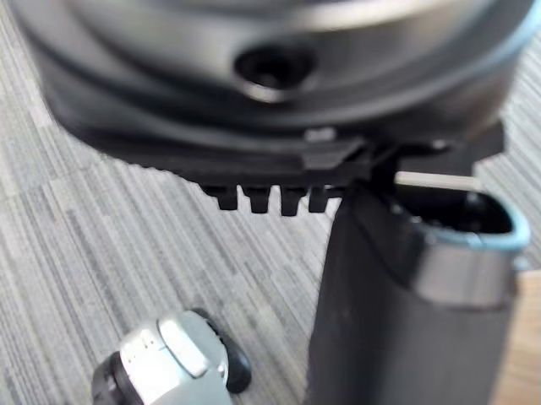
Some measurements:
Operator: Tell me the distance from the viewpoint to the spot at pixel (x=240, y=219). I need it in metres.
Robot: 0.64m.
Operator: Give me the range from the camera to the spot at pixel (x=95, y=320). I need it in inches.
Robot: I'd estimate 20in.
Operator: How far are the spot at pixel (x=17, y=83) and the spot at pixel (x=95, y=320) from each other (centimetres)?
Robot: 67cm
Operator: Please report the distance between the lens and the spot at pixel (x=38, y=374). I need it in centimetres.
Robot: I'd estimate 47cm.
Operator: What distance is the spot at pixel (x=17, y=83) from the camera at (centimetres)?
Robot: The spot at pixel (x=17, y=83) sits about 64cm away.
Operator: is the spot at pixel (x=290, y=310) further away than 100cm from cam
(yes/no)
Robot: No
